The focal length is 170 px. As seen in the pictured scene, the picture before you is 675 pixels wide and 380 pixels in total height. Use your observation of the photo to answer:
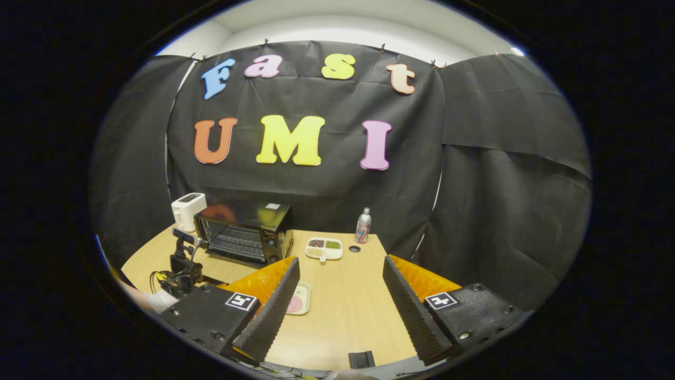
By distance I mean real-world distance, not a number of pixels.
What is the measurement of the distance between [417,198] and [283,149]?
853mm

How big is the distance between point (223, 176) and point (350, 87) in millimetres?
975

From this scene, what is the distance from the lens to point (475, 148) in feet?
2.120

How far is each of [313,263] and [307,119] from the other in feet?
2.663

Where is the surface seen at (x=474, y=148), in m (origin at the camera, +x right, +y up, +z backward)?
(0.709, 0.271, -0.653)

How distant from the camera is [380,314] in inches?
13.96

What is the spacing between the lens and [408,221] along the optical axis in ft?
3.295

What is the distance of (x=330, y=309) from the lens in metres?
0.373

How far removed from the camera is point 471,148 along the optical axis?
2.209 feet

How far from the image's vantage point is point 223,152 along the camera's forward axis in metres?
0.820

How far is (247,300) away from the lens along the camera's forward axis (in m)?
0.061

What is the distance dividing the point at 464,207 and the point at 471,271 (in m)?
0.390

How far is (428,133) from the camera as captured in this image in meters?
0.900

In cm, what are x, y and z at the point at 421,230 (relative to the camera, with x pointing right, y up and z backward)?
(54.5, -28.2, -102.4)

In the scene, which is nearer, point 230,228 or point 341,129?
point 230,228

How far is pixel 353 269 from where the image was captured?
0.579 metres

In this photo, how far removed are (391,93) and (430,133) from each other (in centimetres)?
37.5

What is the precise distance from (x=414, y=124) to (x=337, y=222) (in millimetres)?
827

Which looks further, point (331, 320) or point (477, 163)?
point (477, 163)

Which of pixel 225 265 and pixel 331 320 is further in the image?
pixel 225 265

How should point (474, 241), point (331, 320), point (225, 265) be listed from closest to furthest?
point (331, 320) → point (225, 265) → point (474, 241)

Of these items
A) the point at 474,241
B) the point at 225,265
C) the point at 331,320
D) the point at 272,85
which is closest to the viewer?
the point at 331,320

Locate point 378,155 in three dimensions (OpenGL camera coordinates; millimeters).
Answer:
(214, 240, -911)
